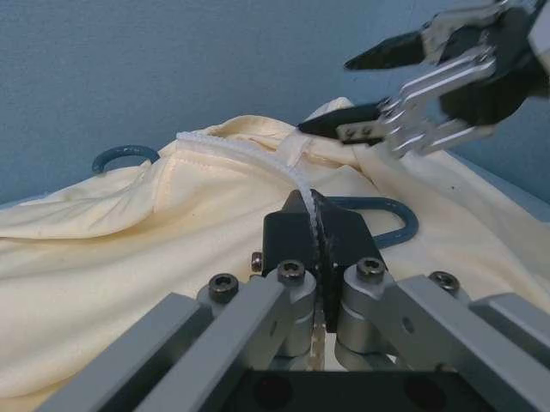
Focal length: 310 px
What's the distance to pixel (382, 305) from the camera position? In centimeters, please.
about 10.6 cm
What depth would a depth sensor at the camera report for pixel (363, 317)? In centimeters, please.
about 11.6 cm
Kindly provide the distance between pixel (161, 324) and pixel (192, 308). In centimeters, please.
about 1.0 cm
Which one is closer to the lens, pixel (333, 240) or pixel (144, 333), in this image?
pixel (144, 333)
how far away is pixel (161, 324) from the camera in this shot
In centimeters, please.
about 8.9 cm
